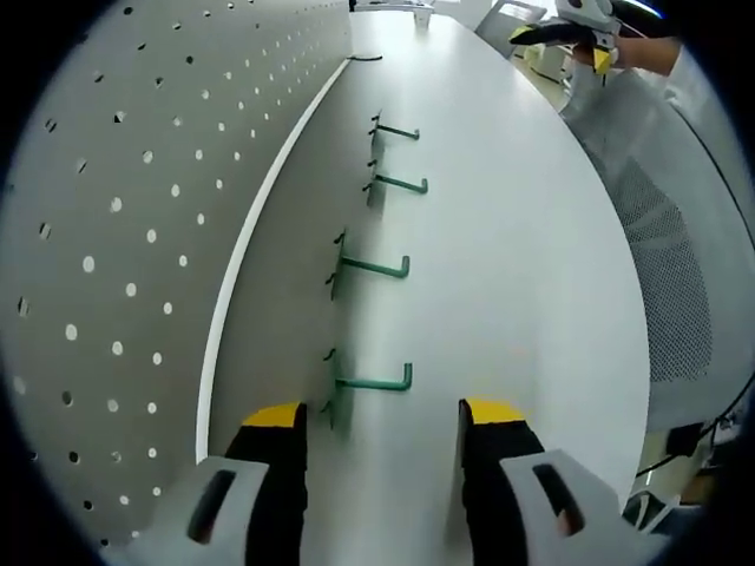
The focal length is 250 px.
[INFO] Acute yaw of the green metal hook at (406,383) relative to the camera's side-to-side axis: 1 deg
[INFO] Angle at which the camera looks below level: 68 deg
